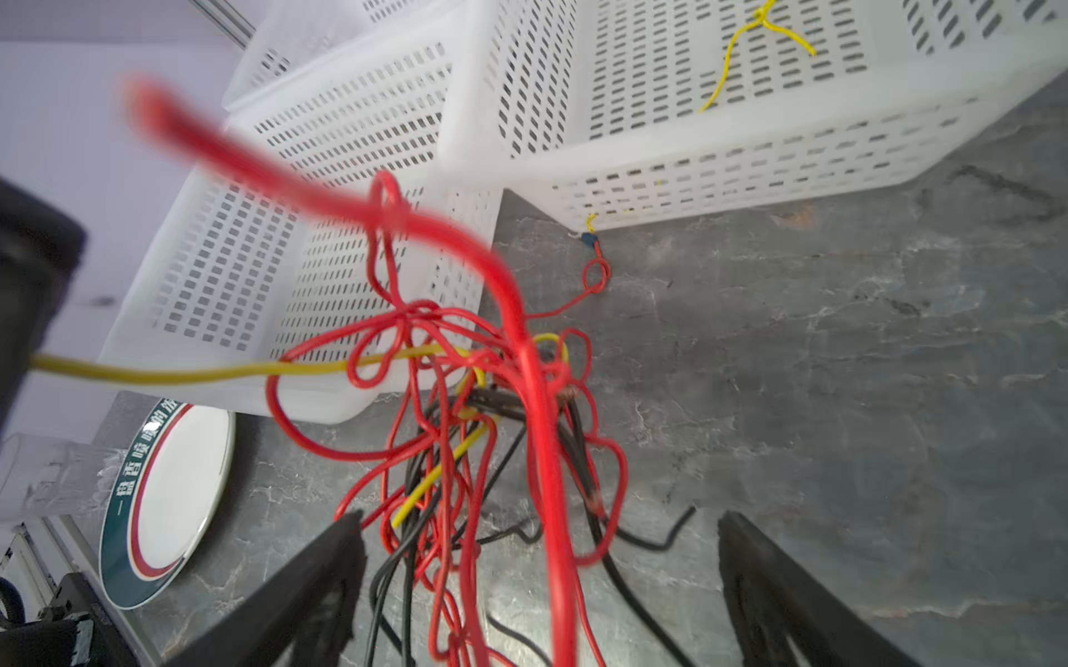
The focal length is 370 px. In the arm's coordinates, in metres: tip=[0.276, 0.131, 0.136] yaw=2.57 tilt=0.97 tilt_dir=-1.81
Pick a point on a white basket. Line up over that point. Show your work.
White basket: pixel (584, 81)
Where the gripper would land: (638, 517)
Offset right in the image ≈ -0.006 m
Offset up in the image ≈ 0.303 m
Image right, in the arm's axes = (cos(yaw), sin(yaw)) = (cos(2.57), sin(2.57)) = (-0.841, 0.541)
Image up, in the arm's axes = (-sin(yaw), cos(yaw)) = (-0.541, -0.841)
Move = offset right · image right + offset up · image up = -0.006 · (-0.841, 0.541) + 0.303 · (-0.541, -0.841) = (-0.159, -0.258) m
Target = tip + move = (0.276, 0.131) + (-0.159, -0.258) = (0.117, -0.127) m
Length of the move = √((-0.159)² + (-0.258)²) = 0.303 m
Already lined up (within 0.02 m)? 0.303 ≥ 0.02, so no
